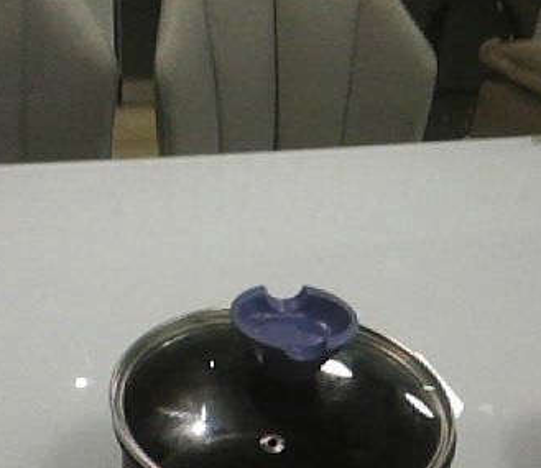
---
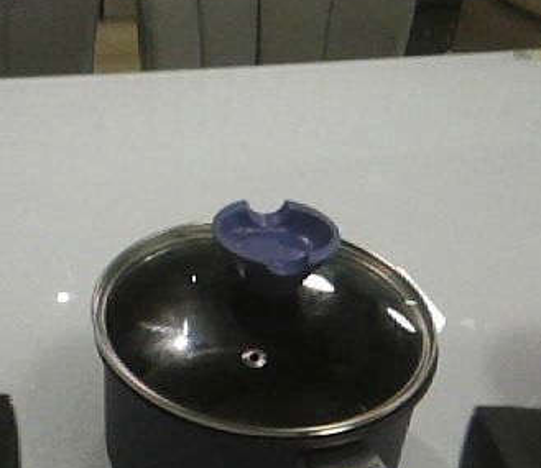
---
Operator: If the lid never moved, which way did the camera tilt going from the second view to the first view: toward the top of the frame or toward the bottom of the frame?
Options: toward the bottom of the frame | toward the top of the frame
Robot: toward the top of the frame
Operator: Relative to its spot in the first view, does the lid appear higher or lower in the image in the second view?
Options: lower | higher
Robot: higher
